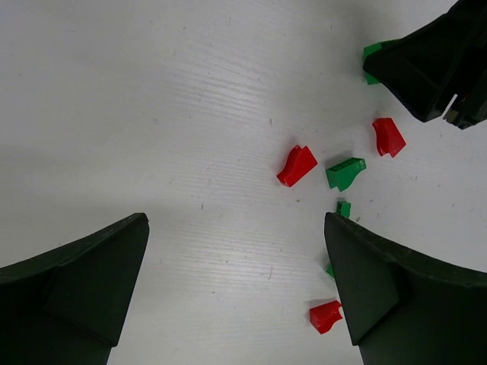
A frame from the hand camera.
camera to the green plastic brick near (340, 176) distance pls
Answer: 25.8 centimeters
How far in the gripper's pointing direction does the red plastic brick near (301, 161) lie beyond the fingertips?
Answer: 8.7 centimeters
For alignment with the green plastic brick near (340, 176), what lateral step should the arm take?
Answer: Right: 8.8 centimeters
